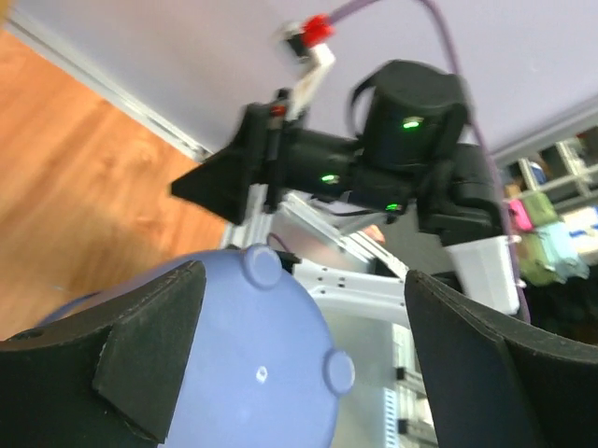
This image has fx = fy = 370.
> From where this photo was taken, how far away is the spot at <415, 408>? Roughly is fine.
84 centimeters
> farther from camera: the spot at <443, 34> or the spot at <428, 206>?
the spot at <443, 34>
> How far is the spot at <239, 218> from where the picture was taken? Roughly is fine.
31 centimeters
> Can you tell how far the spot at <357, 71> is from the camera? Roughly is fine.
57 centimeters
